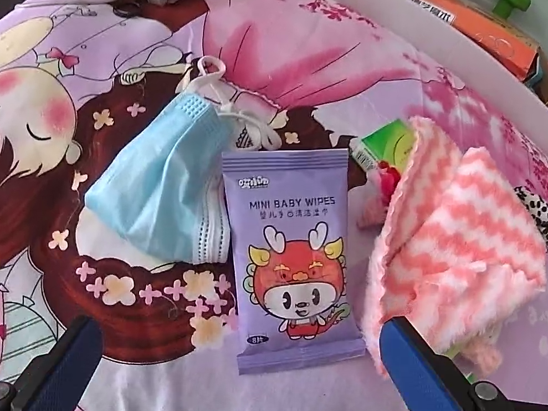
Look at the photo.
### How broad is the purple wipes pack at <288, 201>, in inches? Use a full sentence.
The real width of the purple wipes pack at <288, 201> is roughly 2.0 inches.

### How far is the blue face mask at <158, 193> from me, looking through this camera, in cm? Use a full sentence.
The z-distance from the camera to the blue face mask at <158, 193> is 15.1 centimetres.

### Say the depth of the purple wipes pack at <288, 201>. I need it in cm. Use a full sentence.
Along the camera's viewing axis, the purple wipes pack at <288, 201> is 15.8 centimetres out.

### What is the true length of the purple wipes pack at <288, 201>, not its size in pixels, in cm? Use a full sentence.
The true length of the purple wipes pack at <288, 201>, not its pixel size, is 10.5 centimetres.

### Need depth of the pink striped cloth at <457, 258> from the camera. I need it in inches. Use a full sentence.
Looking through the camera, the pink striped cloth at <457, 258> is about 5.9 inches away.

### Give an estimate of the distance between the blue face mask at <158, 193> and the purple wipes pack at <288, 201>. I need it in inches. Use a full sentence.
The real-world distance between the blue face mask at <158, 193> and the purple wipes pack at <288, 201> is approximately 2.4 inches.

